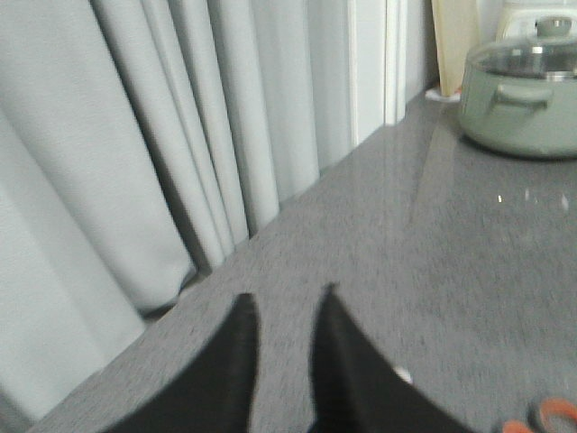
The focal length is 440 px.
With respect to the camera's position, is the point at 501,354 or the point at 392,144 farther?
the point at 392,144

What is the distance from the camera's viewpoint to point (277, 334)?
0.437 m

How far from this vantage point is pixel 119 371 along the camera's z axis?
41.9cm

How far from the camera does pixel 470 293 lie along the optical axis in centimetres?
45.1

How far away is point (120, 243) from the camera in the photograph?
1.537 ft

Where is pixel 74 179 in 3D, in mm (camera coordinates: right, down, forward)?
(-196, -18, 410)

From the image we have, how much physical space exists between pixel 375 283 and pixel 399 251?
63 mm

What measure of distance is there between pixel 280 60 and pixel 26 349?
1.441ft

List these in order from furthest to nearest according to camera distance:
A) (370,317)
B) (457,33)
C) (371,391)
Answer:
(457,33) → (370,317) → (371,391)

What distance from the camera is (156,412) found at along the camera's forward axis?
2.50 inches

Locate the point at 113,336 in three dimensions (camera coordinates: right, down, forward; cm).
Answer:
(-17.2, 13.5, 43.9)

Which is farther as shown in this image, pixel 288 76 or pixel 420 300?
pixel 288 76

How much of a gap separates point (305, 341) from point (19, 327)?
0.796 feet

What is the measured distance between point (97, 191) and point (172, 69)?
140mm

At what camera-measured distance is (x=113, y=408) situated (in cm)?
38.6

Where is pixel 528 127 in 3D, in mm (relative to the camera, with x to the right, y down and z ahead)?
(335, -99, 626)

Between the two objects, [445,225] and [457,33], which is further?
[457,33]

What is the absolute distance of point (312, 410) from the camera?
36.4 centimetres

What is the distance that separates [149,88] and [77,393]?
0.942 ft

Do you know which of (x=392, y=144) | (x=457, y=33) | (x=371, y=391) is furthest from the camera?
(x=457, y=33)

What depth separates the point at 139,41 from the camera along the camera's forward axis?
0.404 m

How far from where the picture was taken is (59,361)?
0.395m

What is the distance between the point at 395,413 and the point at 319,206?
1.841 ft
